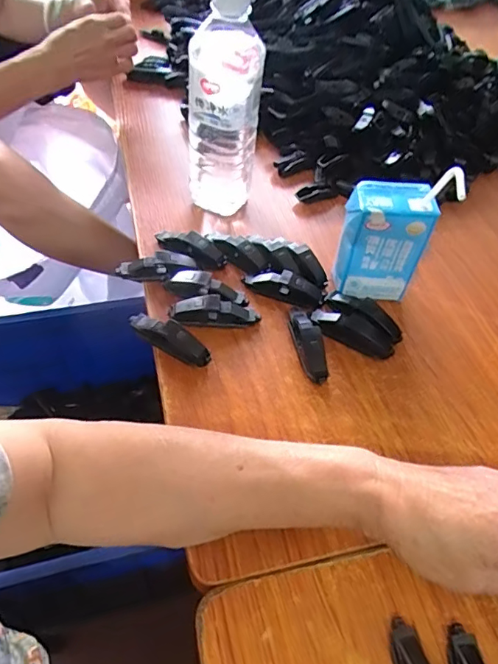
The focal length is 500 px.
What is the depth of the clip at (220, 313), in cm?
44.0
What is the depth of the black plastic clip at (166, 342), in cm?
41.8
